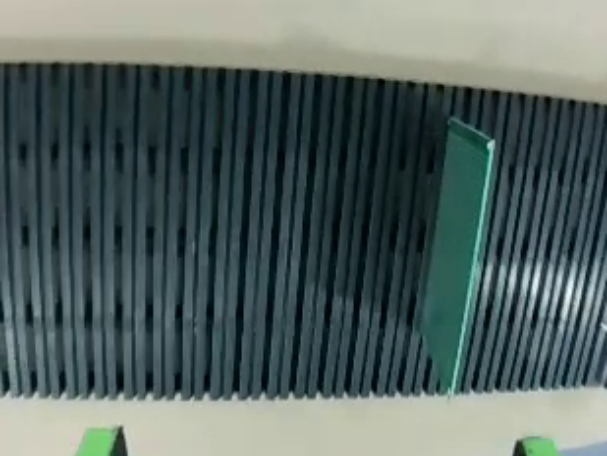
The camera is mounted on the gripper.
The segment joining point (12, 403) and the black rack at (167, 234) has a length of 5.8 inches.
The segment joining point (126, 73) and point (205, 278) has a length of 4.3 inches.
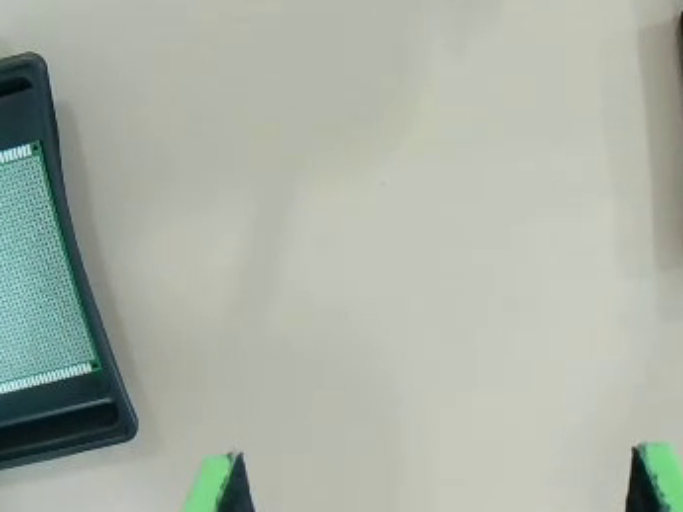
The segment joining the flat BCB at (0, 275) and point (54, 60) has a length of 4.4 inches.
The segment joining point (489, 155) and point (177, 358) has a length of 7.9 inches.
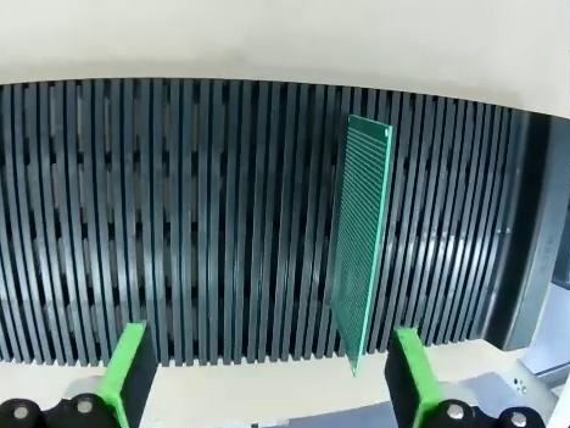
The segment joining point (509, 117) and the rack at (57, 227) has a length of 11.7 inches.
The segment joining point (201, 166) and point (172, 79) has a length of 2.0 inches.
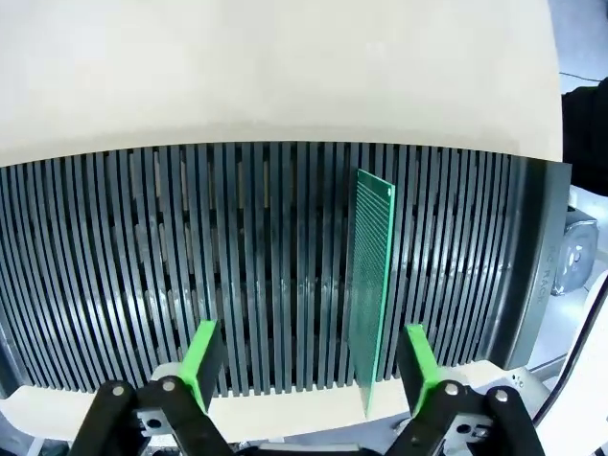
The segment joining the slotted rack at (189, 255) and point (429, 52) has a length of 8.4 inches.
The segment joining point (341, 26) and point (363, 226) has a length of 5.3 inches.
